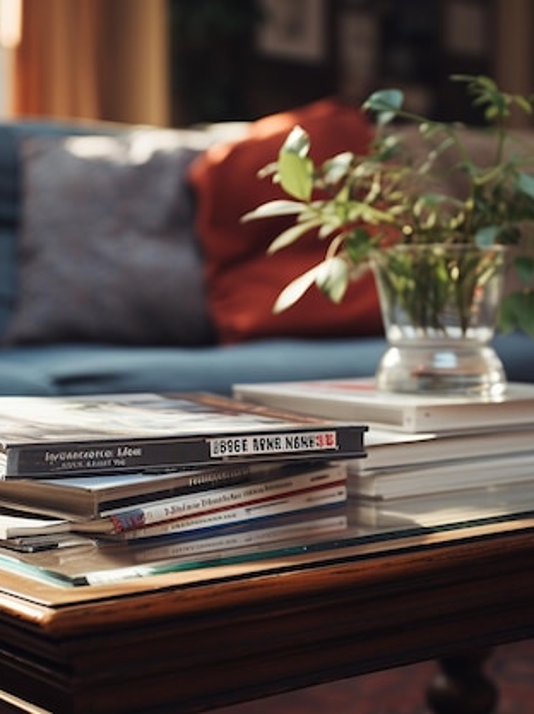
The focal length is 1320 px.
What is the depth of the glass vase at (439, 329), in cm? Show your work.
Opposite edges: (441, 243), (441, 394)
Actual span ~ 13.9 cm
Span in the image = 394 - 243 = 151 px
Depth = focal length * actual span / span in the image = 1320 * 13.9 / 151 = 121.5 cm
